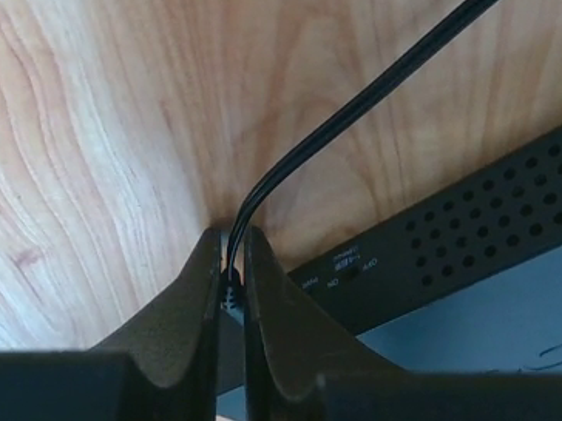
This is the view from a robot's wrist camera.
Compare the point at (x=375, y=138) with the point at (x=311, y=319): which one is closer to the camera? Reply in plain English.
Measured from the camera, the closer of the point at (x=375, y=138) and the point at (x=311, y=319) is the point at (x=311, y=319).
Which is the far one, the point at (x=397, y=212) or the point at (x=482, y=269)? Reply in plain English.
Between the point at (x=397, y=212) and the point at (x=482, y=269), the more distant from the lens is the point at (x=397, y=212).
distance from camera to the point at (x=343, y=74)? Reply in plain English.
The point at (x=343, y=74) sits 114 mm from the camera.
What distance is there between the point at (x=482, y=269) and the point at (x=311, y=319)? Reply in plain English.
The straight-line distance between the point at (x=482, y=269) and the point at (x=311, y=319) is 51 mm.
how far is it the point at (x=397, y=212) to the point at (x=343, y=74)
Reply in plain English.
The straight-line distance between the point at (x=397, y=212) and the point at (x=343, y=74) is 46 mm.
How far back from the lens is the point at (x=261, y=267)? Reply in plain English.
The estimated depth of the point at (x=261, y=267) from the camera is 119 mm.
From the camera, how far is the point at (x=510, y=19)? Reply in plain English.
Seen from the camera, the point at (x=510, y=19) lies at a depth of 108 mm.
